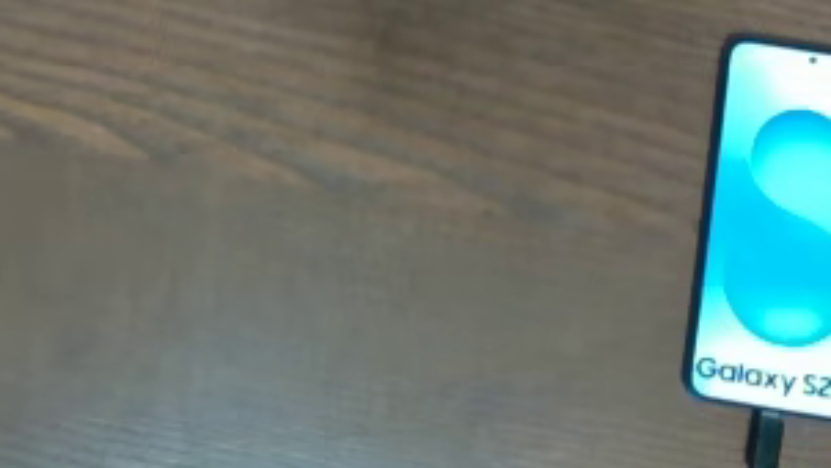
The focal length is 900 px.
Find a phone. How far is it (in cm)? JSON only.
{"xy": [799, 172], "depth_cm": 38.0}
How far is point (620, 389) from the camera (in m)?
0.379
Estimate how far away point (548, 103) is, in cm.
39.4
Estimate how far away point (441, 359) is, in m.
0.382
